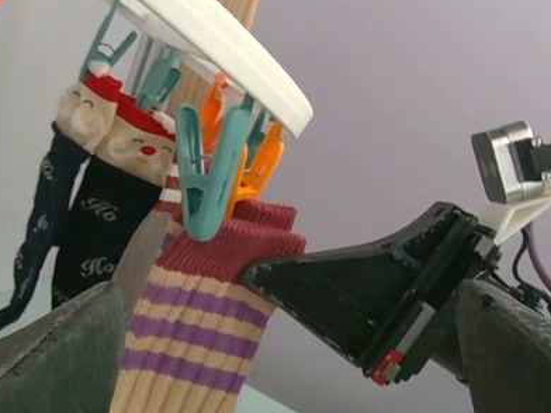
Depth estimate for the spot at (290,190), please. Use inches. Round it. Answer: roughly 34 inches
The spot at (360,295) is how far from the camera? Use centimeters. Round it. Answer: roughly 32 centimeters
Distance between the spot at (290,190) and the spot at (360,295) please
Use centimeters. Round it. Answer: roughly 55 centimeters
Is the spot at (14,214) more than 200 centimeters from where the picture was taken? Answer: no
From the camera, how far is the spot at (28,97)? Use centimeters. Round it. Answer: roughly 72 centimeters
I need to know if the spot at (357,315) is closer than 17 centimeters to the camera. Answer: no
